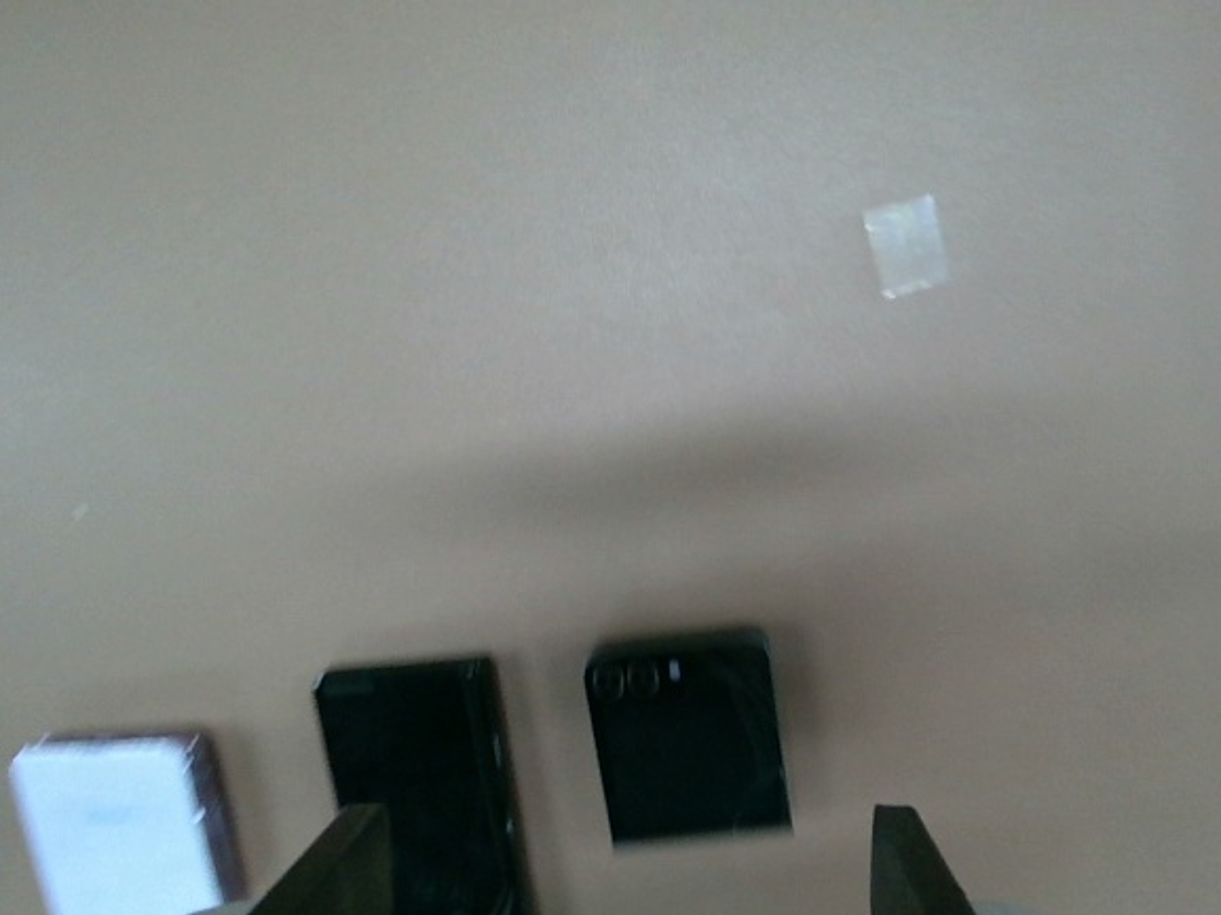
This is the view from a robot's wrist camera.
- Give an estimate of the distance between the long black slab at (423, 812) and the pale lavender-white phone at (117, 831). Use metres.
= 0.127
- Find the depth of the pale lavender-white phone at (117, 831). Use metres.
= 0.332
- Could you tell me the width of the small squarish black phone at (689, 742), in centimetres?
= 6.9
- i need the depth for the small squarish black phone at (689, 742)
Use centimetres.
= 31.2
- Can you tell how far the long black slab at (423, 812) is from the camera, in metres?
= 0.329
